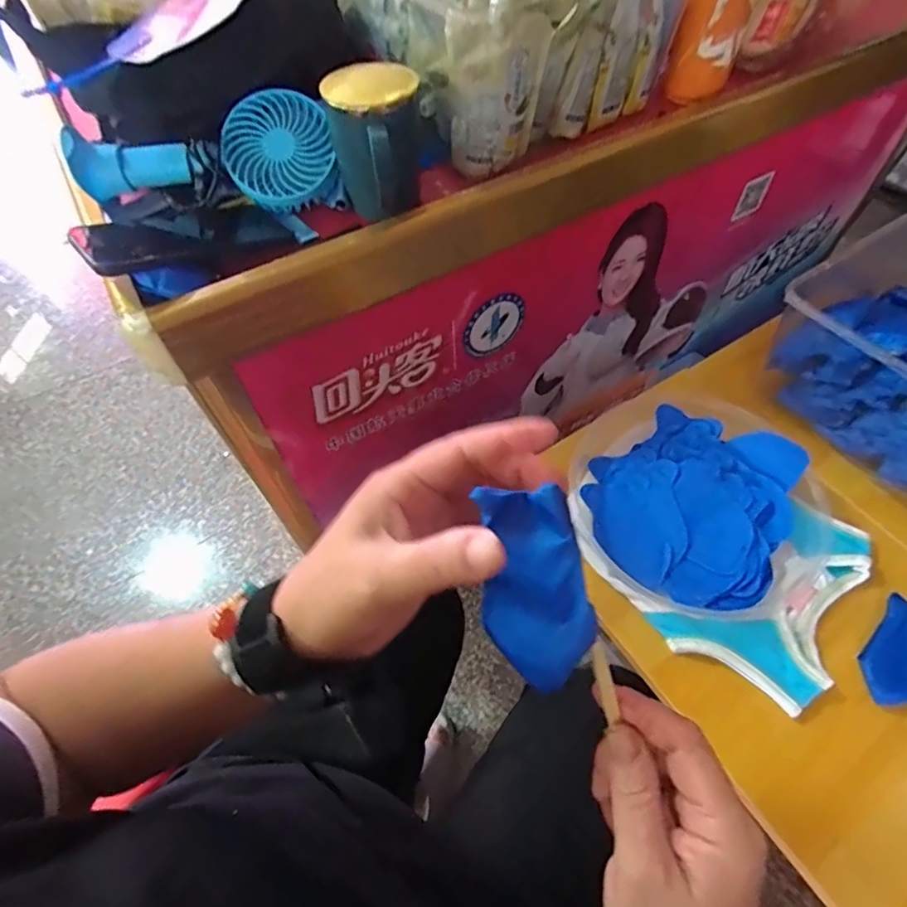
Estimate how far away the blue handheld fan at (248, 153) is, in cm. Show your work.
Endpoints: (79, 186), (331, 141)
Actual size ≈ 23.8 cm
Size in the image = √((331 − 79)² + (186 − 141)²) = 256 px
Focal length ≈ 520 px
Depth = focal length × actual size / size in the image = 520 × 23.8 / 256 = 48.3 cm
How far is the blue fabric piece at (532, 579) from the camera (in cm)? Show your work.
Endpoints: (499, 489), (548, 692)
Actual size ≈ 9.4 cm
Size in the image = √((548 − 499)² + (692 − 489)²) = 209 px
Depth = focal length × actual size / size in the image = 520 × 9.4 / 209 = 23.4 cm
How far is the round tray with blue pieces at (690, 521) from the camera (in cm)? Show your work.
Endpoints: (577, 485), (787, 542)
Actual size ≈ 21.9 cm
Size in the image = √((787 − 577)² + (542 − 485)²) = 218 px
Depth = focal length × actual size / size in the image = 520 × 21.9 / 218 = 52.2 cm
